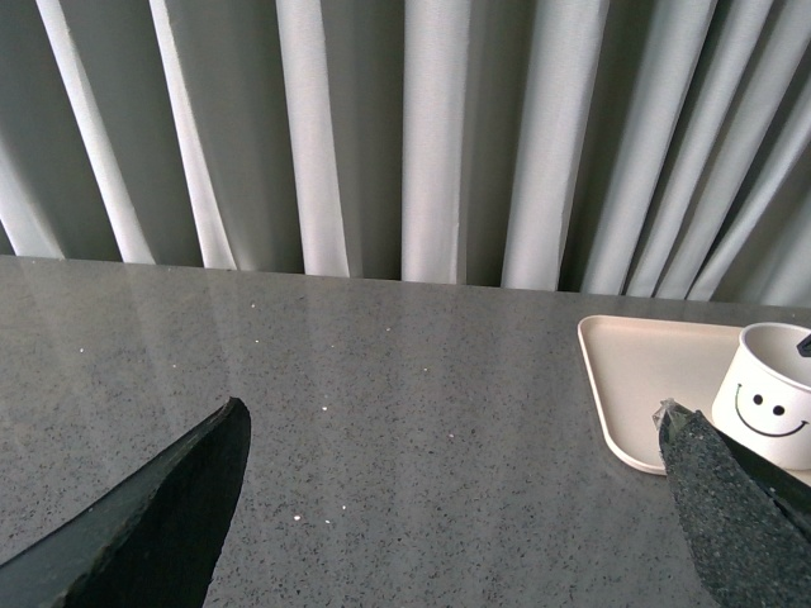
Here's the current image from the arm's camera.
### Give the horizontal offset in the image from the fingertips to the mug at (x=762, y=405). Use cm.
26.6 right

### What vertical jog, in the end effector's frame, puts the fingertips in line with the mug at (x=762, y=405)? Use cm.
18.6 down

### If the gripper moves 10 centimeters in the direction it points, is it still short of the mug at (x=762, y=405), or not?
yep

